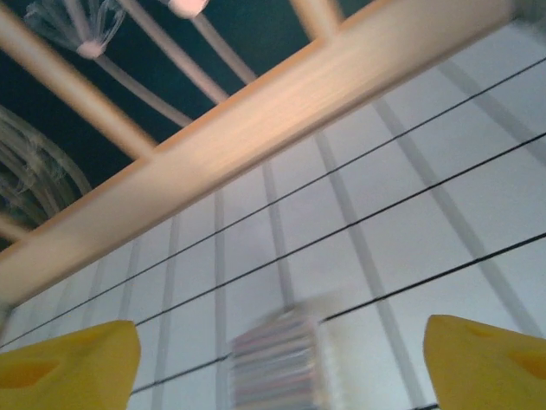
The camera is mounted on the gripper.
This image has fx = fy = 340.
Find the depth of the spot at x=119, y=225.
About 69.0 cm.
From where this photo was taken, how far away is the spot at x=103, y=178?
Approximately 61.5 cm.
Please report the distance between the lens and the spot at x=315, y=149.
The depth is 52.7 cm.
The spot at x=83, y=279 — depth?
Looks like 69.1 cm.
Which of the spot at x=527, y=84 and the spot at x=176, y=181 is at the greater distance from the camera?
The spot at x=176, y=181 is further away.
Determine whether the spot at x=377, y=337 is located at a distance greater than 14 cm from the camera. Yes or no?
yes
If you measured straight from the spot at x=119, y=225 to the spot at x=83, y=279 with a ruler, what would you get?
approx 13.4 cm
